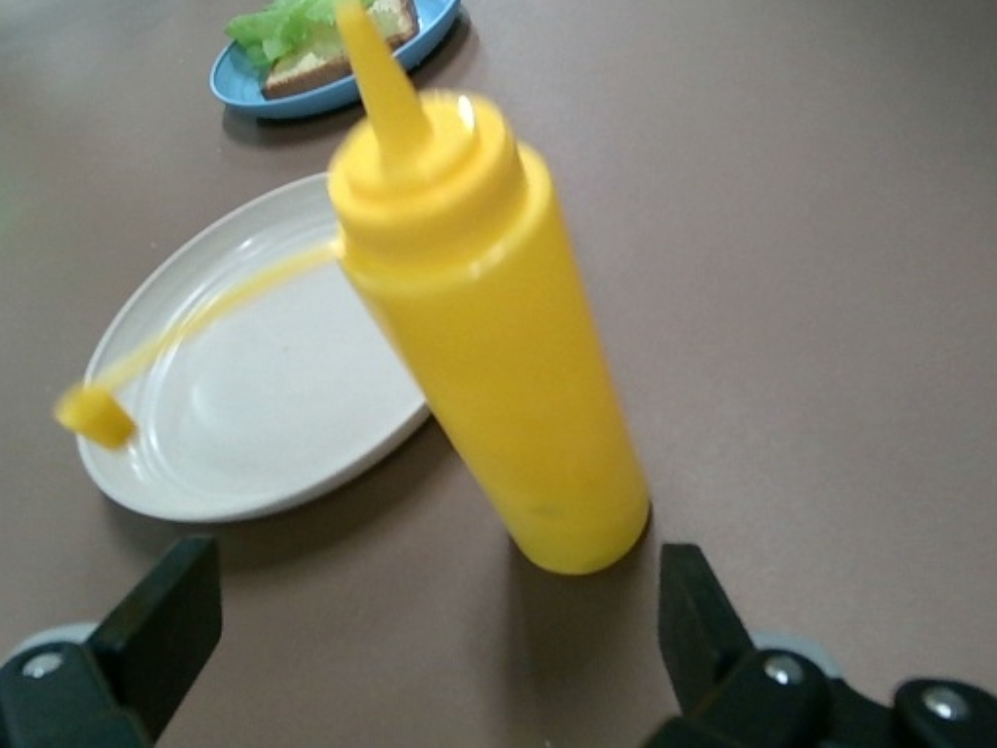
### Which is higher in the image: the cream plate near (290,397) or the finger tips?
the cream plate near (290,397)

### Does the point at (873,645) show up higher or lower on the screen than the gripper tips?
lower

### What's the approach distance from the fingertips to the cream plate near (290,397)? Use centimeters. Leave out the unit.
16.2

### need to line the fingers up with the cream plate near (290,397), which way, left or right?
left

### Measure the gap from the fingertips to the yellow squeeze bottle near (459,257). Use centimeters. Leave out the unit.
6.9

